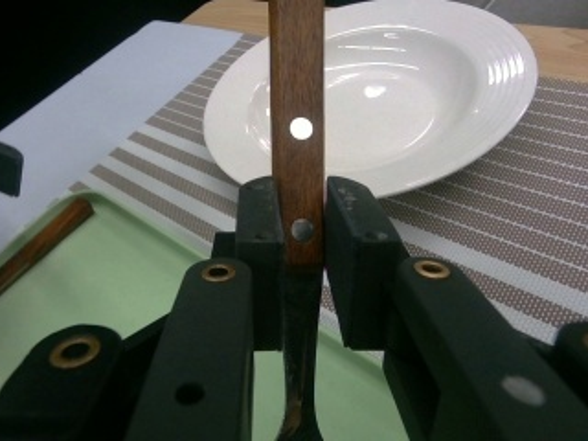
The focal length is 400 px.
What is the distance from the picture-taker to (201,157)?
0.32 m

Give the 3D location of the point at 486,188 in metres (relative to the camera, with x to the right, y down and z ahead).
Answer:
(0.110, -0.019, 0.236)

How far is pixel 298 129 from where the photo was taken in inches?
3.71

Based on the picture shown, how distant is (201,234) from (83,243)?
3.64 inches

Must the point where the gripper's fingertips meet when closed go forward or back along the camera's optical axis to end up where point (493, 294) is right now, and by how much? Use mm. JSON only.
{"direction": "forward", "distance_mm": 85}

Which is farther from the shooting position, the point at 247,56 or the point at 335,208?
the point at 247,56

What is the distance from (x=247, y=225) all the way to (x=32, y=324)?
239 millimetres

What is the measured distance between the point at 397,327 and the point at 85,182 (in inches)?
12.82

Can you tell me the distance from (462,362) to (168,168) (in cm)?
29.7

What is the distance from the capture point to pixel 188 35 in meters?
0.46

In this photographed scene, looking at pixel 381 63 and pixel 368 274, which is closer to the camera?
pixel 368 274

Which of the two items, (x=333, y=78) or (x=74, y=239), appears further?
(x=333, y=78)

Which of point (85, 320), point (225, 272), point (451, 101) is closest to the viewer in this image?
point (225, 272)

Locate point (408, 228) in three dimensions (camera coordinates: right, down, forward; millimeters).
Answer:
(65, 5, 231)

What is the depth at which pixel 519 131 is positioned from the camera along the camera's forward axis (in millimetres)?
257

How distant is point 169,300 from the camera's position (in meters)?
0.23

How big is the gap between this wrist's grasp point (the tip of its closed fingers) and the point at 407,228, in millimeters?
134

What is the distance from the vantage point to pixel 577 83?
0.890 ft

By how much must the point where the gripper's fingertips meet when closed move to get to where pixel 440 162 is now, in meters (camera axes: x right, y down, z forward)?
(0.073, -0.036, 0.098)

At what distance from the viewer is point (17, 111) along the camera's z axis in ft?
1.59

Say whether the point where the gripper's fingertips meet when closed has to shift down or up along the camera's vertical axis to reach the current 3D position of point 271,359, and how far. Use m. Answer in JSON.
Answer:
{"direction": "down", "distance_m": 0.063}

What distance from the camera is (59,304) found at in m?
0.25

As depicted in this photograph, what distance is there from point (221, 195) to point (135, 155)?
10.9 centimetres

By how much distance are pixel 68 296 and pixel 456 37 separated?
1.033 ft

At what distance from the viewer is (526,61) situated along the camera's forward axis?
0.790 ft

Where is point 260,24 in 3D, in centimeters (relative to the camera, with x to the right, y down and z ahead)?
(-4.1, -23.4, 47.5)

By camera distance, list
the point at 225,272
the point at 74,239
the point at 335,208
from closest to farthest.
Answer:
the point at 225,272 → the point at 335,208 → the point at 74,239
